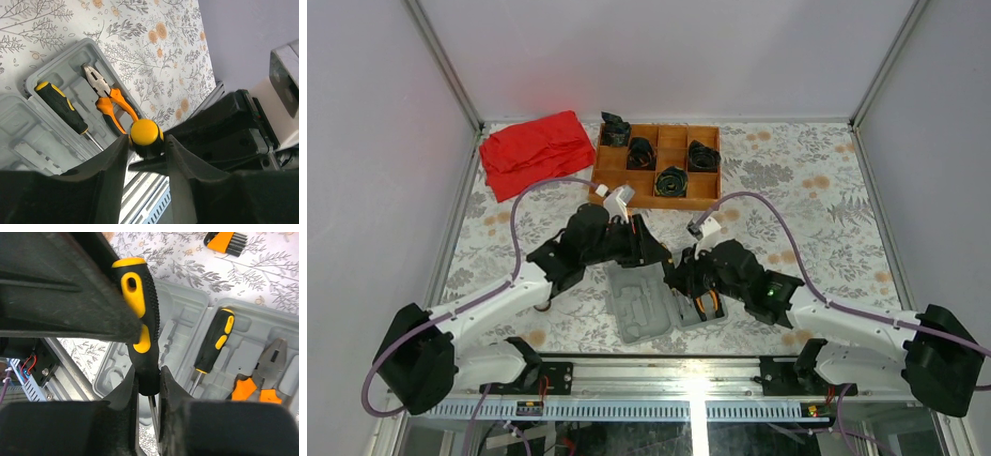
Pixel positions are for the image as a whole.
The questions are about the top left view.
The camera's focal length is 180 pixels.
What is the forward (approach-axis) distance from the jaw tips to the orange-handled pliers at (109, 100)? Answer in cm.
About 13.4 cm
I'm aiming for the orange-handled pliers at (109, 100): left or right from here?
Left
